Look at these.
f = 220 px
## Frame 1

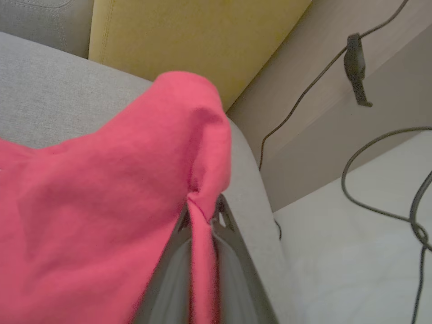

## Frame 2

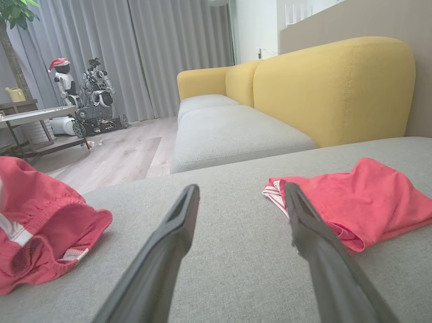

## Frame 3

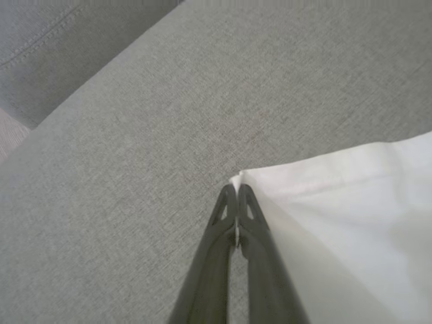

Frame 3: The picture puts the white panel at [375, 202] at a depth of 10 centimetres.
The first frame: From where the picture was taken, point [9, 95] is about 18 centimetres away.
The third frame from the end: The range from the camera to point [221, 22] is 37 centimetres.
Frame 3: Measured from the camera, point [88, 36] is 27 centimetres away.
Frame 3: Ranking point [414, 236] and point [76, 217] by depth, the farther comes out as point [76, 217].
